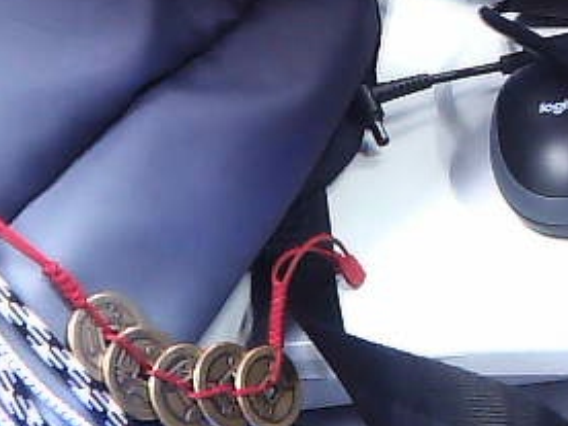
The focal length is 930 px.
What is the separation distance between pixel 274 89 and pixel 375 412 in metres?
0.104

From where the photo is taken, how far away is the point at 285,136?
288 mm

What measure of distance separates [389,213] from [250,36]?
0.295 ft

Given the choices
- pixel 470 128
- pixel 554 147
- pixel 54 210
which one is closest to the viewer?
pixel 54 210

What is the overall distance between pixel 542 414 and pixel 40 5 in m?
0.180

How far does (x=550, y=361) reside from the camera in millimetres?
277

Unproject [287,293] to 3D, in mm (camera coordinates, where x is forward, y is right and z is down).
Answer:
(285, 1, 24)

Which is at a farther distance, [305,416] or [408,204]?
[408,204]

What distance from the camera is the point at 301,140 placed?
0.293 metres

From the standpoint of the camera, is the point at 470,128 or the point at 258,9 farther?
the point at 470,128

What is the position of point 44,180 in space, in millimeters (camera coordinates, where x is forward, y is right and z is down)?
(266, -69, -9)

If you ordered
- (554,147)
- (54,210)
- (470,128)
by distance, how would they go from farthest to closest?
1. (470,128)
2. (554,147)
3. (54,210)

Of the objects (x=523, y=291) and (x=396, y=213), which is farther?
(x=396, y=213)

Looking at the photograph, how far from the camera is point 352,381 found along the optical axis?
0.251m

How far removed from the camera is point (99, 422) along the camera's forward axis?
24.0 cm

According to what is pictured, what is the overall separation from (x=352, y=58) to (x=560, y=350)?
0.112m

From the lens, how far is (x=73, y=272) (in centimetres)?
25.0

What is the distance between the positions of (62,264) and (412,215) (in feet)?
0.456

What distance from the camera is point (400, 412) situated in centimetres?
23.3

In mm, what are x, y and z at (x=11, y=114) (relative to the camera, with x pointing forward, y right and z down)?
(265, -79, -28)

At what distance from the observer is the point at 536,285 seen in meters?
0.294

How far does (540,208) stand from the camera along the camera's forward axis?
11.98 inches

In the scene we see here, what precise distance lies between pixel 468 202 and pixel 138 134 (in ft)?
0.419
